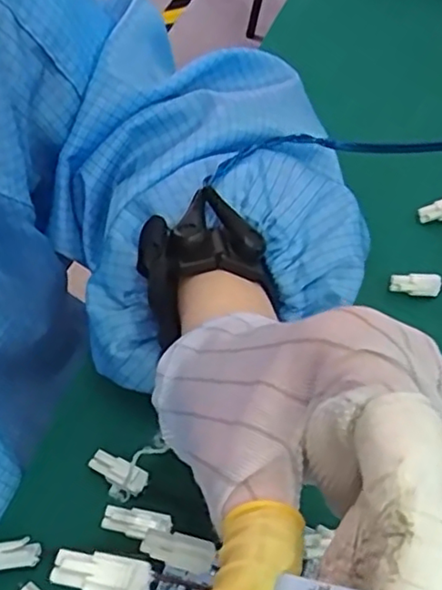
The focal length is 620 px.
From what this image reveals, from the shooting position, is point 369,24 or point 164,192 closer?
point 164,192

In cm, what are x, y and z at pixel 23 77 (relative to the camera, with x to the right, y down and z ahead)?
(-8.4, -9.2, 27.7)

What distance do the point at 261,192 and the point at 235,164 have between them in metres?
0.02

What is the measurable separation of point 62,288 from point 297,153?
0.488ft

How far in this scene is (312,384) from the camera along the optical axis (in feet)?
0.48

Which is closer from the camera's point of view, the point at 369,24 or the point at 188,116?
the point at 188,116

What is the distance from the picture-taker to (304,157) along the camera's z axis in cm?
29.1

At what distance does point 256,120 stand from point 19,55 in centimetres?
11.0

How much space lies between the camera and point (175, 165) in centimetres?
28.8

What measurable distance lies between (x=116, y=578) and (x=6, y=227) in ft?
0.58

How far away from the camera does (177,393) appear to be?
0.19 m

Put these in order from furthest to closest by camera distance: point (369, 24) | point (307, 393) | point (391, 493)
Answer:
1. point (369, 24)
2. point (307, 393)
3. point (391, 493)

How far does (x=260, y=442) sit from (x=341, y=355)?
2.9 centimetres

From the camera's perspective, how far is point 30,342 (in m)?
0.35

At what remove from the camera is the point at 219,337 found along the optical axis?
0.19m

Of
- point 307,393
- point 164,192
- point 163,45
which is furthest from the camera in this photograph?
point 163,45

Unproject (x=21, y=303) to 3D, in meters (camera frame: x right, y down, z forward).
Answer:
(-0.103, 0.005, 0.330)

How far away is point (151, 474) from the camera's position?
0.27m

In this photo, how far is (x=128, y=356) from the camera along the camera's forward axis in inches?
10.33

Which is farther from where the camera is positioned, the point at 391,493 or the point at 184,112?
the point at 184,112

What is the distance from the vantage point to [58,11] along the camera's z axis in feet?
0.96

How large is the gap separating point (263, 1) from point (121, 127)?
5.521ft

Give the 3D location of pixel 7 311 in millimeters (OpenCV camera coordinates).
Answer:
(-109, 9, 327)
